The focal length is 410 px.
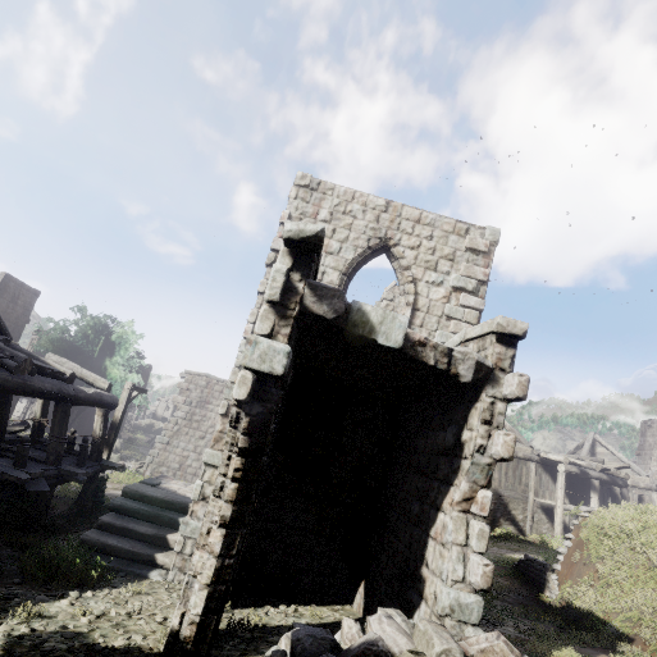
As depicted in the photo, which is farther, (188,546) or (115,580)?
(188,546)

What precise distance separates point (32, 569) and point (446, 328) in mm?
10814

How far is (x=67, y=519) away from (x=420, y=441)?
11374 mm

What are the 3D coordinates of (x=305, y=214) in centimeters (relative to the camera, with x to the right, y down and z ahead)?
(-64, -312, 1164)

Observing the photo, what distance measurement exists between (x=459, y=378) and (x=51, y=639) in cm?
631

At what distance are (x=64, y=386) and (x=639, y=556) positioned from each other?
15975mm

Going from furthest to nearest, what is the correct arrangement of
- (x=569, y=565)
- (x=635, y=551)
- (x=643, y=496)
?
(x=643, y=496)
(x=569, y=565)
(x=635, y=551)

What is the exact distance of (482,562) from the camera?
5097 mm

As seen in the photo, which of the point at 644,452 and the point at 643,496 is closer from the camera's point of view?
the point at 643,496

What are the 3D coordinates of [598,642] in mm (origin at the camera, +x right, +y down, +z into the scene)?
(5797, 6735, 8448)

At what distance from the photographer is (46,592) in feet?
21.7

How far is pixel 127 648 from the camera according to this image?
4639mm

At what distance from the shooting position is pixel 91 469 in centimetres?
1301

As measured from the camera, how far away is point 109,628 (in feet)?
17.7

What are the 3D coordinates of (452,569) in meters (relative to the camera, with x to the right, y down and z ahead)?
(1.64, 3.17, 5.21)

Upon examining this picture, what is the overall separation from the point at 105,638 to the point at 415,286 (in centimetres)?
980

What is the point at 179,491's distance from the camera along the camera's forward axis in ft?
42.2

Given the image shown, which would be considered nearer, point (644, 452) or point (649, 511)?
point (649, 511)

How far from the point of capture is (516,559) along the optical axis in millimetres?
16787

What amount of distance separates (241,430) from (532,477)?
25.9m

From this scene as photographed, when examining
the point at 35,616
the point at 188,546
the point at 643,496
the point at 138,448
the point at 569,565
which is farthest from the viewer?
the point at 138,448

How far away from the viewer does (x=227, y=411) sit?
10095 mm

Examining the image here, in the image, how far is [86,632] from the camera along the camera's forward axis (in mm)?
5129
